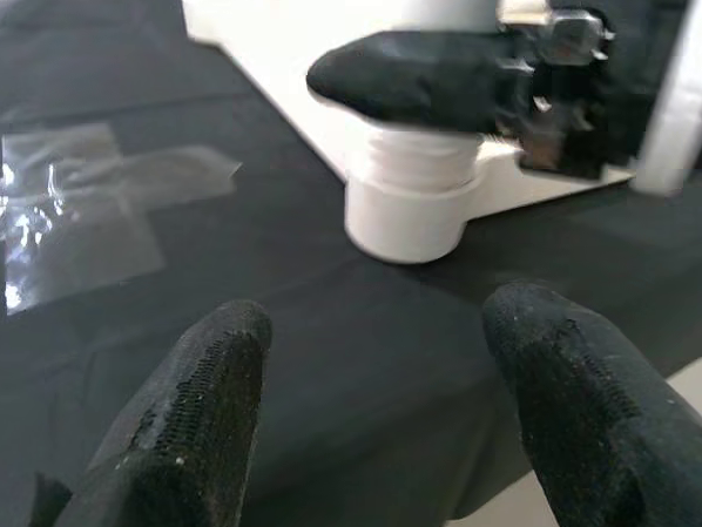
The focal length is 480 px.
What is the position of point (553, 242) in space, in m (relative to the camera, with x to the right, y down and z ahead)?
(0.105, -0.011, 0.245)

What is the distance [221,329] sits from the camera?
0.275ft

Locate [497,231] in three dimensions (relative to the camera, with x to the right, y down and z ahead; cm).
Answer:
(7.6, -1.6, 24.7)

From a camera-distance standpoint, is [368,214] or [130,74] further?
[130,74]

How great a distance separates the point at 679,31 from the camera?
0.345 ft

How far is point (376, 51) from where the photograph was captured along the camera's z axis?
14.3 centimetres

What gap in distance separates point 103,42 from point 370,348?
1.299ft

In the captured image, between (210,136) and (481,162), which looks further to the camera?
(210,136)

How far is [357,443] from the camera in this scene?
0.15 m

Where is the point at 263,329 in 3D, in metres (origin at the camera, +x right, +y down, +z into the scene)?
(-0.018, 0.013, 0.097)

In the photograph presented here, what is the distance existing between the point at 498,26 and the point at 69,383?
18.4cm

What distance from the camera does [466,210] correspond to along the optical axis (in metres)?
0.21

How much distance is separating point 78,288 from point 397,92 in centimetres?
14.9

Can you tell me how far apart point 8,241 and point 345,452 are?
0.18m

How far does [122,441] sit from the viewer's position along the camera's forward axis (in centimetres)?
6.1

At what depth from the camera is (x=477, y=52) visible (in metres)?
0.13

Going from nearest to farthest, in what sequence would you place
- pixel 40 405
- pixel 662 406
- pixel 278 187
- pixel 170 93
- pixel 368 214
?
1. pixel 662 406
2. pixel 40 405
3. pixel 368 214
4. pixel 278 187
5. pixel 170 93

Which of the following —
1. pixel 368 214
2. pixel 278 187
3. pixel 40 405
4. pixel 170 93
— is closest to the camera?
pixel 40 405

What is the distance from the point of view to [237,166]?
0.28 m

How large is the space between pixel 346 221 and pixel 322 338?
67mm

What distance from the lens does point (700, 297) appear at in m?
0.24

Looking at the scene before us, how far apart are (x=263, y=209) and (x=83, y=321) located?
10.3 centimetres

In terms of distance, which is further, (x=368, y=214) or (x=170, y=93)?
(x=170, y=93)
